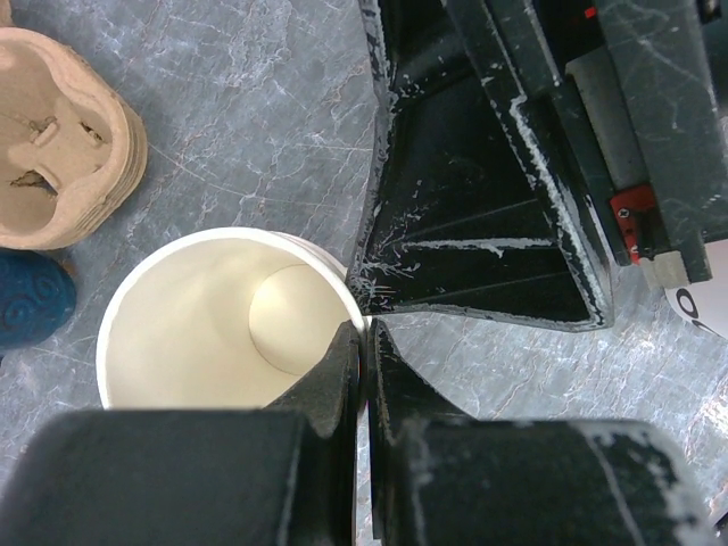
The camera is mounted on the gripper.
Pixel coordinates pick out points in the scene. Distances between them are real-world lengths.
Prompt: How long would a straight line from pixel 489,307 to pixel 77,386 be?
Response: 30.6 centimetres

Prompt: What's the camera depth reading for pixel 5,245?
Response: 23.9 centimetres

Prompt: Could you figure out which of pixel 315,233 and pixel 489,307 is farther away?
Response: Pixel 315,233

Prompt: Is pixel 610,123 nearer to the camera than pixel 77,386, or the other way round?
Response: Pixel 610,123

Prompt: Tell me the distance from the viewpoint to pixel 447,386.
Response: 29.7 centimetres

